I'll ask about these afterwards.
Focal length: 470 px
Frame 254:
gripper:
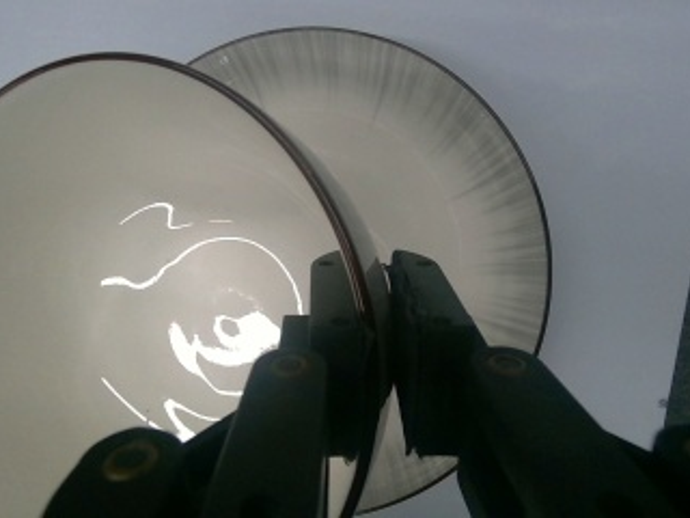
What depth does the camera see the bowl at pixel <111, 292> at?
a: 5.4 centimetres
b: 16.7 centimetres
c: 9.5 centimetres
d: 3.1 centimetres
b
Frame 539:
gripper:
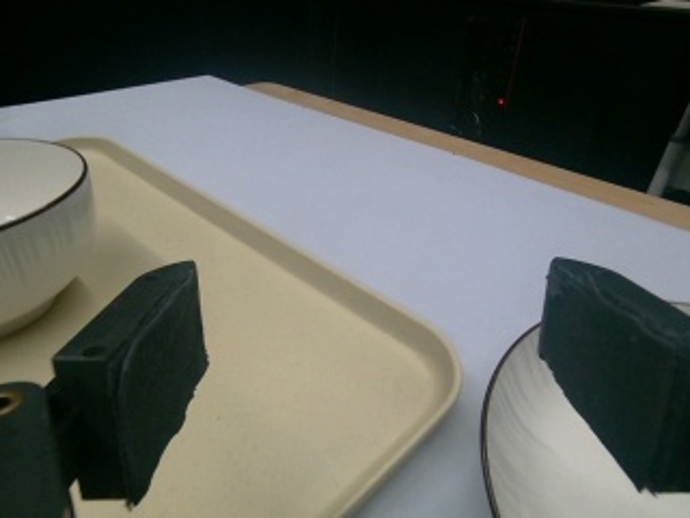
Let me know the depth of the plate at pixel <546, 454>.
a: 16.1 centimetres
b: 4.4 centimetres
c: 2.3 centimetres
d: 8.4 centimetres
a
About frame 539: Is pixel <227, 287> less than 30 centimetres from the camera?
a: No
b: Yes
b
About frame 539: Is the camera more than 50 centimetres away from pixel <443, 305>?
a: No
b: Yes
a
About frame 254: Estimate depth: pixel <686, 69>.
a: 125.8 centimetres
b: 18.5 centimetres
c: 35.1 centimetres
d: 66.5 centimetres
b
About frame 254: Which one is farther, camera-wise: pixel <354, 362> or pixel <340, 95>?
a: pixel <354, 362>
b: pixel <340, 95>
b
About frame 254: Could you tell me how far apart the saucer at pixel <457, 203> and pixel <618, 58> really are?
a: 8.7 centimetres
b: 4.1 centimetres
a
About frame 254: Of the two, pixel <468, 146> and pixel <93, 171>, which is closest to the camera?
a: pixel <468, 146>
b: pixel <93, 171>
b
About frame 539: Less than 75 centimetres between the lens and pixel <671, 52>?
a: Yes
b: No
b
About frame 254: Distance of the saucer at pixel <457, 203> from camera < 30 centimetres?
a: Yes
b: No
a
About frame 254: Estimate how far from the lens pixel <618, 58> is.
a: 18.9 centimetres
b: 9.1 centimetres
a
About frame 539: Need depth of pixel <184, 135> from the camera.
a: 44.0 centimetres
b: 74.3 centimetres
a
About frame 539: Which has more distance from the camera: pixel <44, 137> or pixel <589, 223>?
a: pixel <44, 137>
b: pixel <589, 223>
a
